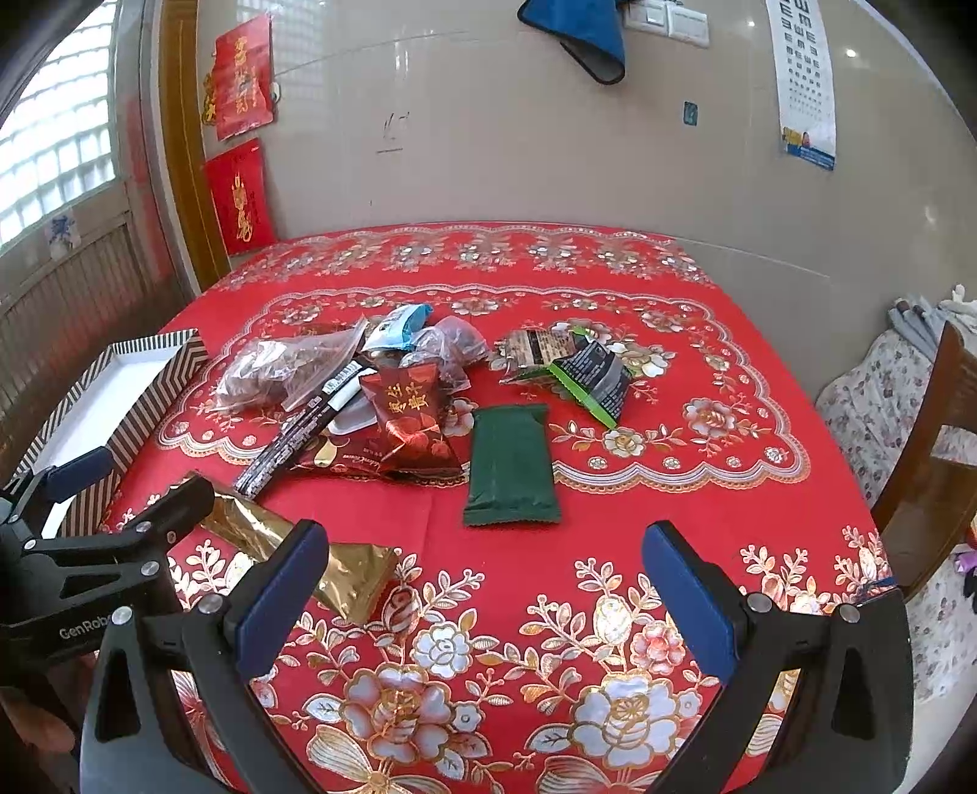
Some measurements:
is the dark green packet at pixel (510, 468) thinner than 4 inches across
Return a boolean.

true

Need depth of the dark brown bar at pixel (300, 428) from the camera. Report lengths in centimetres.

22.7 centimetres.

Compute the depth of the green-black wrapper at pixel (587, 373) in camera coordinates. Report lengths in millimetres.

249 millimetres from the camera.

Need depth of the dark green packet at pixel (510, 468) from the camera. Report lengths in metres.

The camera is 0.217 metres from the dark green packet at pixel (510, 468).

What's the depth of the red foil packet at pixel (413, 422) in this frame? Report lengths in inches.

About 8.6 inches from the camera.

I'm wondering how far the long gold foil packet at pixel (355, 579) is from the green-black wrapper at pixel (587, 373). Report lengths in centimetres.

roughly 19.1 centimetres

